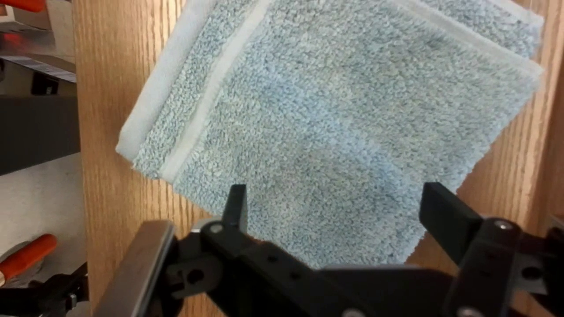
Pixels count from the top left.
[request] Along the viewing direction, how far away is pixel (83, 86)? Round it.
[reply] Around 20 cm.
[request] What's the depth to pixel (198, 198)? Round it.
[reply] Estimated at 20 cm.
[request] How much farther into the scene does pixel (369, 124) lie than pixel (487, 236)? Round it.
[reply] Pixel (369, 124) is farther by 9 cm.
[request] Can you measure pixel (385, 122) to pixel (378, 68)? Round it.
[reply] About 3 cm.
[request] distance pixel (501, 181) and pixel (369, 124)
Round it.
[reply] Roughly 9 cm.
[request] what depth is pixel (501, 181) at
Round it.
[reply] It's about 20 cm away.
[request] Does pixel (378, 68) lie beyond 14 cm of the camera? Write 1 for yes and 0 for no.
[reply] 1
